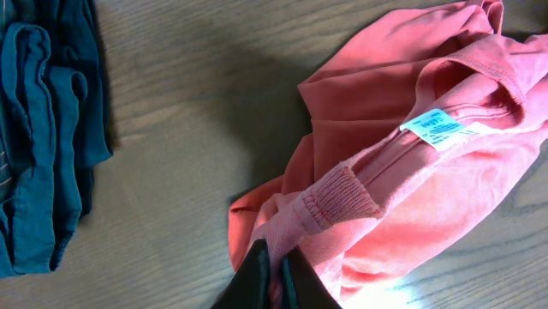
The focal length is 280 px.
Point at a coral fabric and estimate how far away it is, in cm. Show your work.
Position in the image: (413, 207)
Edge pixels: (318, 69), (462, 234)
Span in pixels = sqrt((462 - 318)**2 + (234 - 69)**2) = 219 px
Actual span ~ 20.7 cm
Distance from the camera = focal length * actual span / span in pixels = 280 * 20.7 / 219 = 26.5 cm
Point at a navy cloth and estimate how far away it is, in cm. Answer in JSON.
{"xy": [54, 102], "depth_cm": 23.6}
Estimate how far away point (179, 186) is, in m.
0.287
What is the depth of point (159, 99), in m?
0.292
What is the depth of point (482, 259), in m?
0.277
